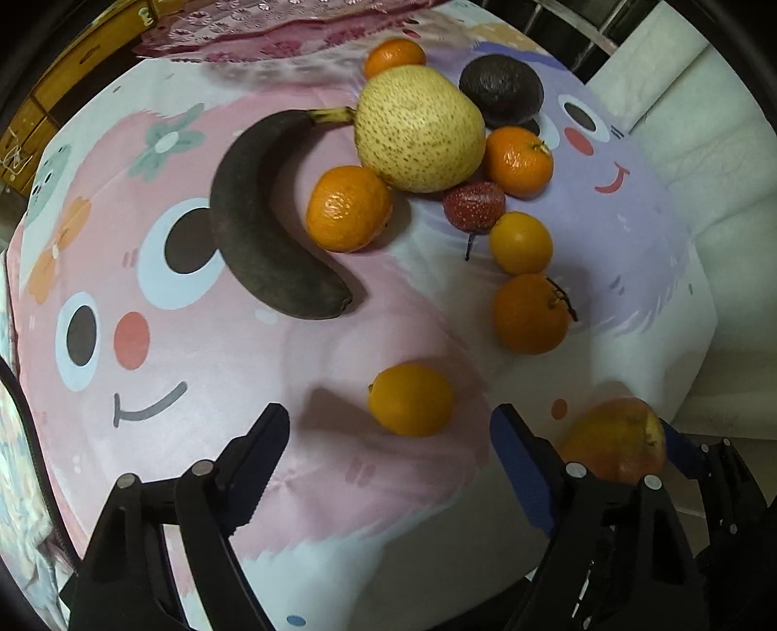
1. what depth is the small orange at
I'd say 4.5 in.
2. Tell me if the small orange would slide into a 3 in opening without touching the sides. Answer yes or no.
yes
